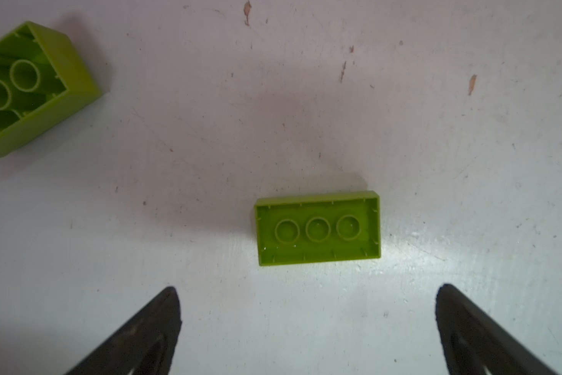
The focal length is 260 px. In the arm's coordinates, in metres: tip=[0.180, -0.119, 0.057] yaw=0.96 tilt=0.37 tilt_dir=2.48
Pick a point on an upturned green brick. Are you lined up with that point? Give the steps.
Upturned green brick: pixel (317, 229)
Spot straight below the gripper: (300, 251)
Offset right in the picture ≈ 0.009 m
Offset up in the picture ≈ 0.011 m
Picture right, in the arm's axes = (cos(yaw), sin(yaw)) = (cos(0.96), sin(0.96)) = (0.574, 0.819)
Picture up, in the arm's axes = (-sin(yaw), cos(yaw)) = (-0.819, 0.574)
Move = offset right · picture right + offset up · picture up = 0.009 · (0.574, 0.819) + 0.011 · (-0.819, 0.574) = (-0.004, 0.014) m
New position = tip + move = (0.180, -0.119) + (-0.004, 0.014) = (0.176, -0.105) m
Length of the move = √((-0.004)² + 0.014²) = 0.015 m
Lined up (within 0.02 m)? 0.015 < 0.02, so yes
